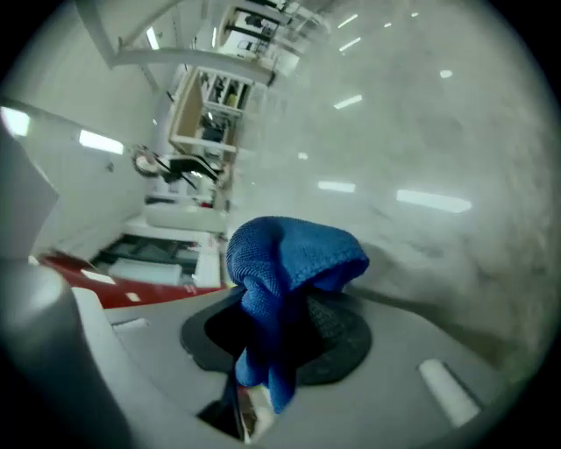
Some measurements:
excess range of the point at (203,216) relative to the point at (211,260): 2.7 feet
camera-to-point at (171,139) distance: 3.1 feet
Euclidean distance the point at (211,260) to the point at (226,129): 10.9 feet
